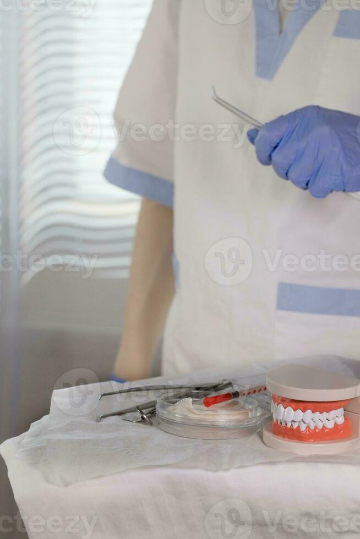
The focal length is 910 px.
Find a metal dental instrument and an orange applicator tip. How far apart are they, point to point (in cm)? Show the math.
Metal dental instrument: pixel (168, 386), depth ≈ 88.5 cm
Orange applicator tip: pixel (220, 399), depth ≈ 83.2 cm
Offset in the image plane ≈ 4.9 cm
Depth offset = 88.5 − 83.2 = 5.3 cm
Total distance = √(offset in the image plane² + depth offset²) = √(4.9² + 5.3²) = 7.2 cm
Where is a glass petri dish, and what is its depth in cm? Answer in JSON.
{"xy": [208, 418], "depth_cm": 78.5}
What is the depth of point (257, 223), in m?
1.134
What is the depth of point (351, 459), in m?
0.748
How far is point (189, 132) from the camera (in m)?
1.196
